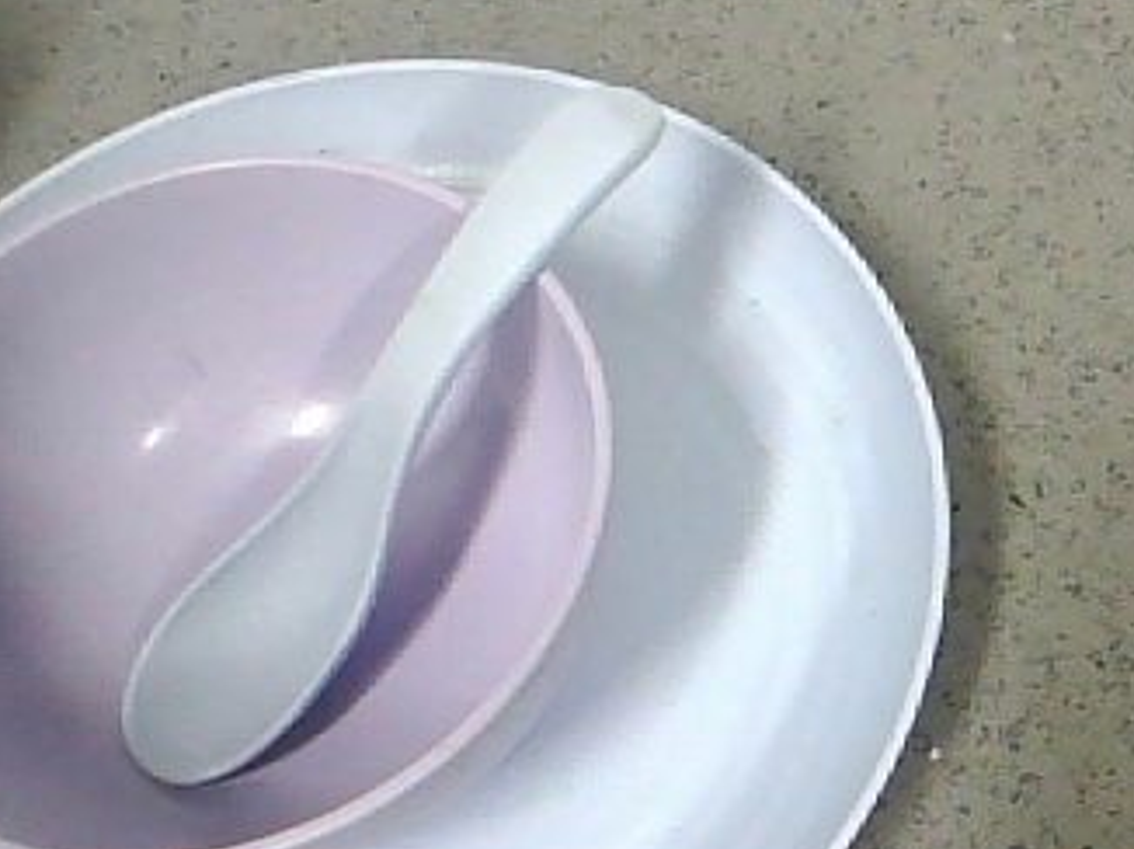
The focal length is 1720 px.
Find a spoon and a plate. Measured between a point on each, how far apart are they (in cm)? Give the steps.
Spoon: at (259, 628), depth ≈ 31.9 cm
Plate: at (700, 767), depth ≈ 31.7 cm
Offset across the image ≈ 8.6 cm
Depth offset = 31.9 − 31.7 = 0.2 cm
Total distance = √(offset across the image² + depth offset²) = √(8.6² + 0.2²) = 8.6 cm
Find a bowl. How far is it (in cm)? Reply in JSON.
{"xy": [106, 398], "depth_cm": 33.3}
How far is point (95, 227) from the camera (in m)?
0.317
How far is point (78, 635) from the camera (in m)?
0.327
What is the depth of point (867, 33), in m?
0.403
